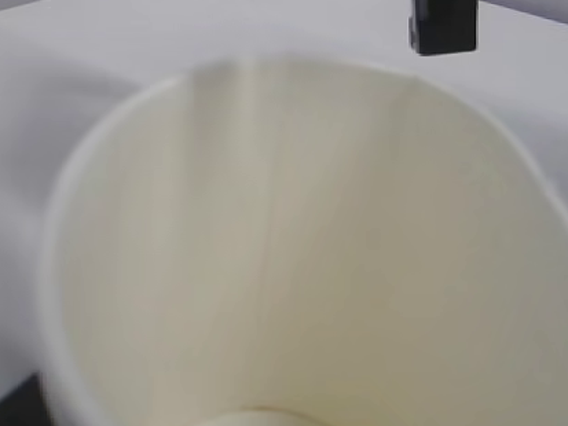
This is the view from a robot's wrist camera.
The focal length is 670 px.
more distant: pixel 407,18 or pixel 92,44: pixel 407,18
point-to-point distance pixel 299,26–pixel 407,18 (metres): 0.108
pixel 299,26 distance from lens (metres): 0.486
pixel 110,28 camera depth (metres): 0.429
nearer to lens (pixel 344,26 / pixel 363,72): pixel 363,72
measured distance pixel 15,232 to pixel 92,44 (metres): 0.188
